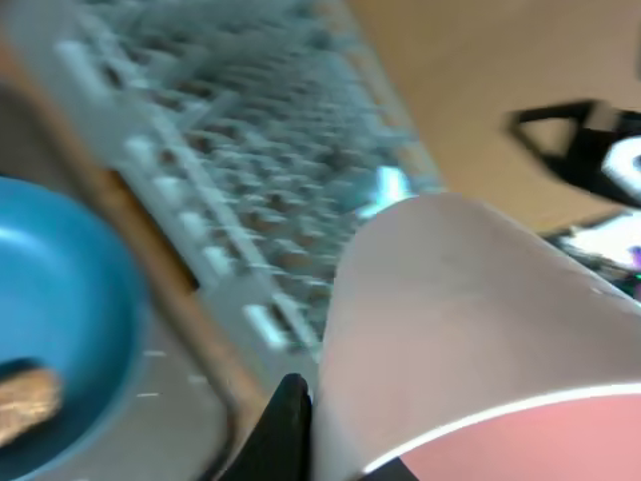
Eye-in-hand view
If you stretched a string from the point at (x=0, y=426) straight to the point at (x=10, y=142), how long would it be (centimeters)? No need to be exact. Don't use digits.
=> twenty-three centimetres
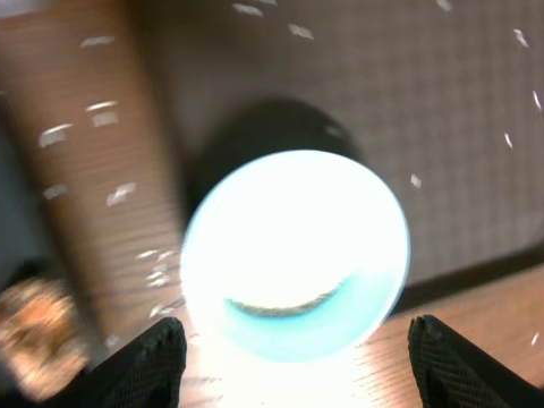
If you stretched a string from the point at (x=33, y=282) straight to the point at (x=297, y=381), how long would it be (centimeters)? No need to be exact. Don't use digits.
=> eighteen centimetres
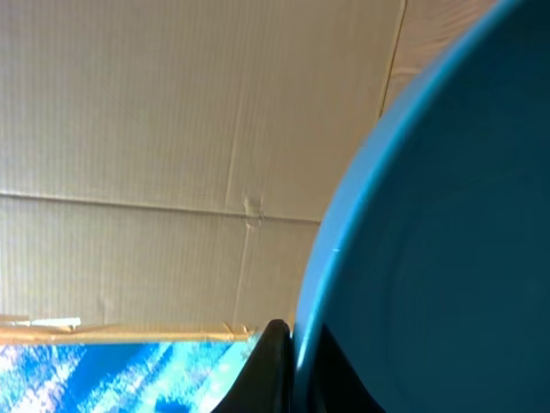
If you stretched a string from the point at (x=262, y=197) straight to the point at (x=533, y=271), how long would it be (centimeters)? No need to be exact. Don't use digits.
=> forty-eight centimetres
